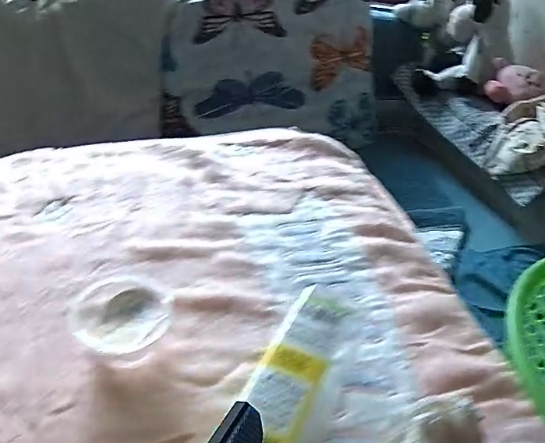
Which is nearer to the camera, would you say: the crumpled paper wad near [444, 442] or the yellow-and-white carton near [295, 368]?
crumpled paper wad

How far is the crumpled paper wad near [444, 442] to the yellow-and-white carton near [295, 368] in centimetres? Roughly is fine. Just the number.
8

Camera distance of the surface at [482, 165] in centimetres? Roughly is fine. Just the number.
106

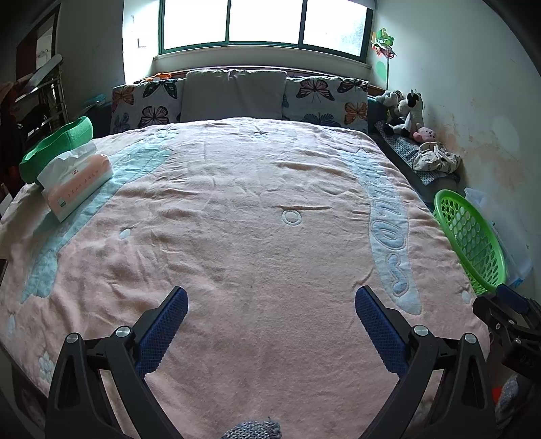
Which is nearer to the camera, would you say: the surface at [192, 120] or the surface at [408, 242]?
surface at [408, 242]

How far is the surface at [136, 100] to the pink blanket near [257, 216] in centimetres? Roughly is fine. Just the number.
122

Camera distance of the pink blanket near [257, 216] in centimetres? Roughly is fine. Just the number.
27

